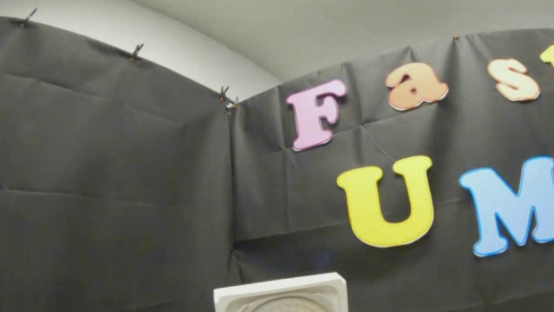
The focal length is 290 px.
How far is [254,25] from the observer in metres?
2.617

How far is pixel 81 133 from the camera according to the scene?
896 mm

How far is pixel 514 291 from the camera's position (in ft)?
1.870

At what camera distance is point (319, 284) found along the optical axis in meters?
0.470

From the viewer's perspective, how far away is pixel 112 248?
801 mm

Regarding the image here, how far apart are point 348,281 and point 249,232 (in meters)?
0.515

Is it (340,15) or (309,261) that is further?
(340,15)

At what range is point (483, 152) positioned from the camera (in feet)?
2.691

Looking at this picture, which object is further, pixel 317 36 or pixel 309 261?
pixel 317 36

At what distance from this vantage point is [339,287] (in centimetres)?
48.0

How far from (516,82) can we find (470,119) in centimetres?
30.8

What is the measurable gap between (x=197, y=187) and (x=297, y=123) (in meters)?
0.560

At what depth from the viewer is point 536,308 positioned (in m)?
0.492

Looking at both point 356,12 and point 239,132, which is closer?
point 239,132

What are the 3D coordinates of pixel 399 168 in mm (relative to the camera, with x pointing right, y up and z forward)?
(444, -38, 973)

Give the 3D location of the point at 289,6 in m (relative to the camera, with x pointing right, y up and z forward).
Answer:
(0.068, 1.626, 2.360)

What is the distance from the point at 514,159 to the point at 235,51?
9.562 feet

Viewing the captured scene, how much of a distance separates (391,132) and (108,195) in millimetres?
1088

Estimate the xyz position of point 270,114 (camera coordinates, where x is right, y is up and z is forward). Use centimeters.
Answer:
(-3.8, 24.5, 147.5)

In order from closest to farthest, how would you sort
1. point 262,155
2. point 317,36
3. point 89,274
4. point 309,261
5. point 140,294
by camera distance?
point 89,274 → point 140,294 → point 309,261 → point 262,155 → point 317,36

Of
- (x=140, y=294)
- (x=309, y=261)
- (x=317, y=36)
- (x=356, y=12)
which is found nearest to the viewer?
(x=140, y=294)

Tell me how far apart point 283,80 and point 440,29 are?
6.377ft

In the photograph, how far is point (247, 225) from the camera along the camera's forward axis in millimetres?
1248
